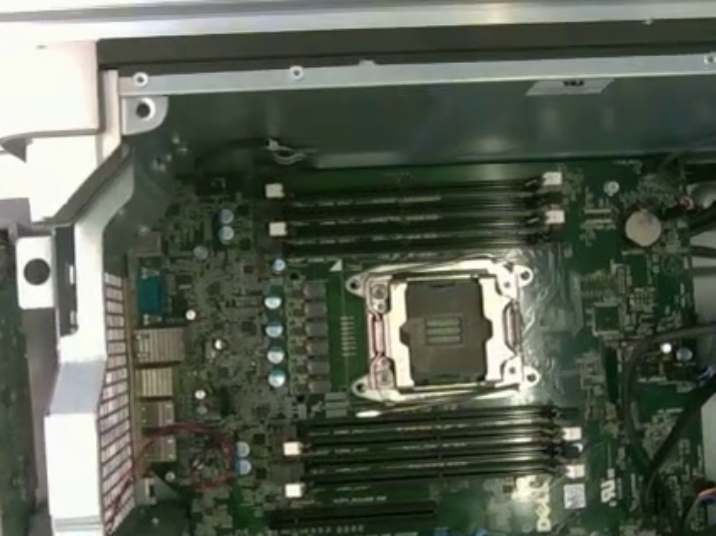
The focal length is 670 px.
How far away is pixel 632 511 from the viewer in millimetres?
370

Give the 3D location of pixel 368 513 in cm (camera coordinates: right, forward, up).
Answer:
(0.5, 35.2, -13.2)

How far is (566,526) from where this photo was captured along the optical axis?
365 mm

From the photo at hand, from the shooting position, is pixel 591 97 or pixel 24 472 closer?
pixel 591 97

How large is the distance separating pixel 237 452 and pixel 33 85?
0.684 feet

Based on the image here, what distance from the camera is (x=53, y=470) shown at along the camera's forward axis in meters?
0.196

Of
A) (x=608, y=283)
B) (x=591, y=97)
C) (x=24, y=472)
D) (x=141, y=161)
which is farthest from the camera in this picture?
(x=608, y=283)

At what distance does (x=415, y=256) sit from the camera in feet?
1.207

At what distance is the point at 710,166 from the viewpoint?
0.397 metres

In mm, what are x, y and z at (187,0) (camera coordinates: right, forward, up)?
(-100, 390, 155)

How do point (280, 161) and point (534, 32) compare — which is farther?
point (280, 161)

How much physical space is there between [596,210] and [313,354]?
17.6cm

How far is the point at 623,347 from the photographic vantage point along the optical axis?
1.242 feet

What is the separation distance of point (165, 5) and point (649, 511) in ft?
1.292

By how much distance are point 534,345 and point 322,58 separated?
0.710 ft

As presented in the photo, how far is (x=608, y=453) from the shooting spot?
371mm

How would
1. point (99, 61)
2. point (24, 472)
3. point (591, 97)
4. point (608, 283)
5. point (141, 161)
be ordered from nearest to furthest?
point (99, 61) → point (141, 161) → point (591, 97) → point (24, 472) → point (608, 283)

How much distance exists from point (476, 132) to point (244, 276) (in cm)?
13.9

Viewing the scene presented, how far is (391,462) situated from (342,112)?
19.1 cm

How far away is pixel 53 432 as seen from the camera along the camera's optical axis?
197 millimetres

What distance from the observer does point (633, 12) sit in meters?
0.415

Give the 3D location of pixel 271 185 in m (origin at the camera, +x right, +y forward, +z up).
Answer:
(-0.046, 0.350, 0.043)

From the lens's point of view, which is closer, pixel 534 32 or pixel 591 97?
pixel 534 32
